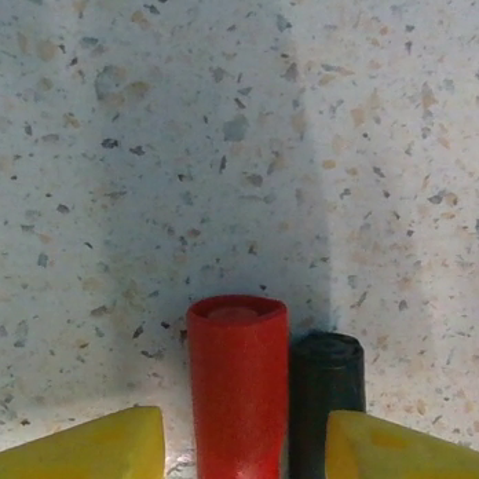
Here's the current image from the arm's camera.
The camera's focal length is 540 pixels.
If x runs from the photo's left edge rightward, is the black cap near (326,365)'s x minus the small red plastic cap near (238,332)'s x positive?
Yes.
If the photo were mistakenly rotated 180 degrees and then flipped top-to-bottom, which side of centre would the black cap near (326,365) be on, right or left?
Left.
